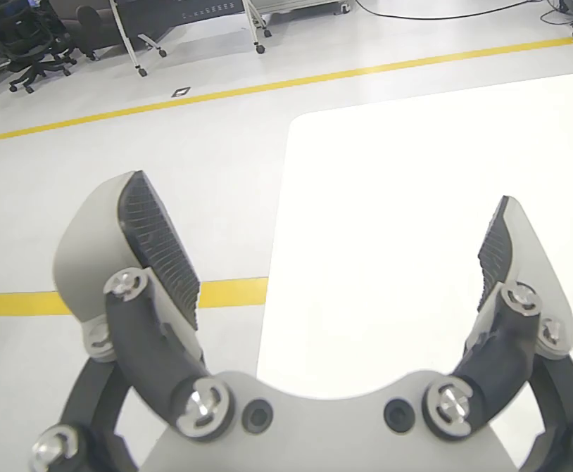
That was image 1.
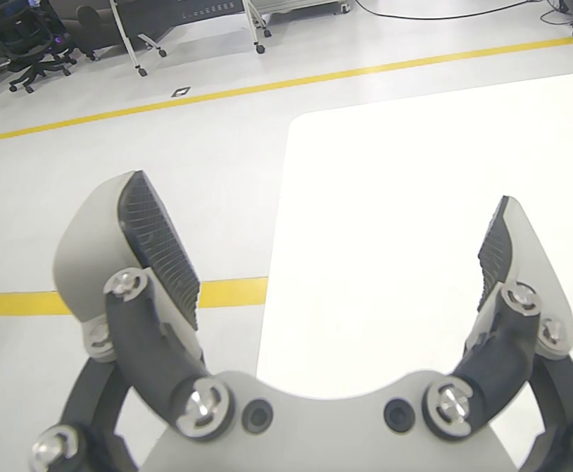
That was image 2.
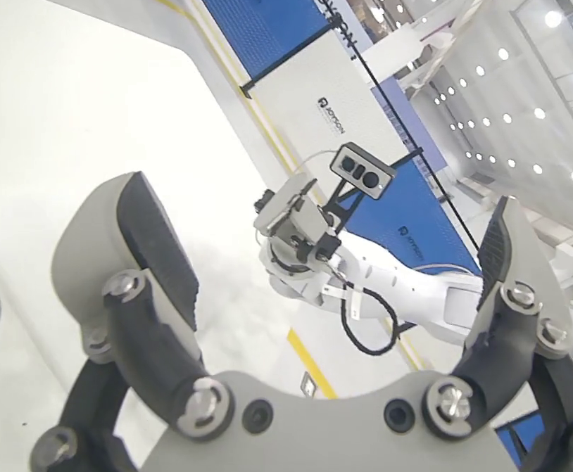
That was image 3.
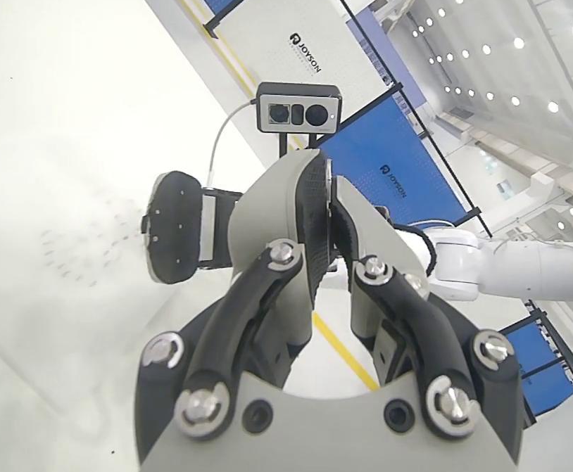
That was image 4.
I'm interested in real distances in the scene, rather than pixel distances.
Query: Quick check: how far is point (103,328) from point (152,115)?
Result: around 0.32 m
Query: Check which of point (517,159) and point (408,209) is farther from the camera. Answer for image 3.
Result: point (517,159)
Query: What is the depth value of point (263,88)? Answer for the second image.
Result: around 2.12 m
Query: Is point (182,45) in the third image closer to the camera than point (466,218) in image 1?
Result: no
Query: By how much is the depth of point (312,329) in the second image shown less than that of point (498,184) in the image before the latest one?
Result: 6.43 m
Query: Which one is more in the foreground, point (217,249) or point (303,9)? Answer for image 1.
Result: point (217,249)
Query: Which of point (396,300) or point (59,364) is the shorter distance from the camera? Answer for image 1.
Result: point (396,300)
